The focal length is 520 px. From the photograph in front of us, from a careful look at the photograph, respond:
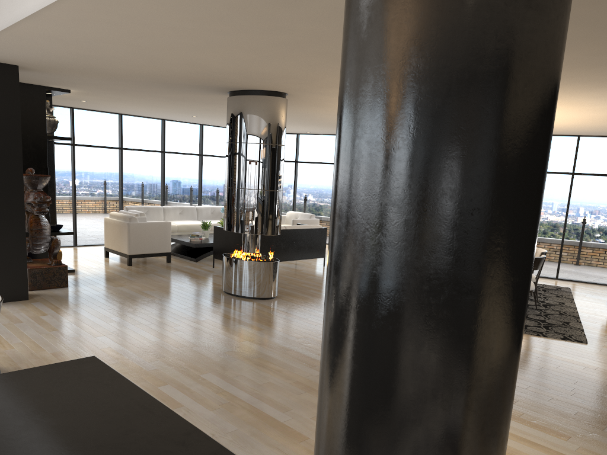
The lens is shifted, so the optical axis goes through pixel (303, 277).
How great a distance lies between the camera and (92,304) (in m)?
6.41

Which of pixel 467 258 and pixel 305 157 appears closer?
pixel 467 258

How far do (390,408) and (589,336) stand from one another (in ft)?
17.0

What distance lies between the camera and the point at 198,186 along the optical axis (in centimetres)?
1249

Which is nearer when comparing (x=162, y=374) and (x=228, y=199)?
(x=162, y=374)

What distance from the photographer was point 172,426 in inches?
52.3

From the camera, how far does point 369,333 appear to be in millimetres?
2143

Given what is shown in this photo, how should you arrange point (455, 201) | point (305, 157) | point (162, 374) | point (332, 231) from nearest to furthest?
point (455, 201), point (332, 231), point (162, 374), point (305, 157)

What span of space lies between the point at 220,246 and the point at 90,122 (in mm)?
4088

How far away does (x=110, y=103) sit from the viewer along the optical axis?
9116 millimetres

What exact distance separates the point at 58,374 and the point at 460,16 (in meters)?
1.81

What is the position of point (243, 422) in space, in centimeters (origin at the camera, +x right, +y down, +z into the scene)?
(-42, 101, 365)

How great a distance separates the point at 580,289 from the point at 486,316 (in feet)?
27.5

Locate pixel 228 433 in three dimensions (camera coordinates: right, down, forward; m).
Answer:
(-0.50, 1.04, 3.47)

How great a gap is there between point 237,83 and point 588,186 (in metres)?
7.09

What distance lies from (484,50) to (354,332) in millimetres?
1169

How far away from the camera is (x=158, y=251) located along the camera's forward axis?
9.32 m

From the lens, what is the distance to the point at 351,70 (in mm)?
2062

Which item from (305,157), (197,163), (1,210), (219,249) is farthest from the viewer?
(305,157)

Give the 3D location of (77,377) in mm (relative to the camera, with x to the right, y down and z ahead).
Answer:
(-686, 304, 1591)

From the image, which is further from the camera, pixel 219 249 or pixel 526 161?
pixel 219 249

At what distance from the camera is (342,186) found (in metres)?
2.15

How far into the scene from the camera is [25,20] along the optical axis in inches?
156
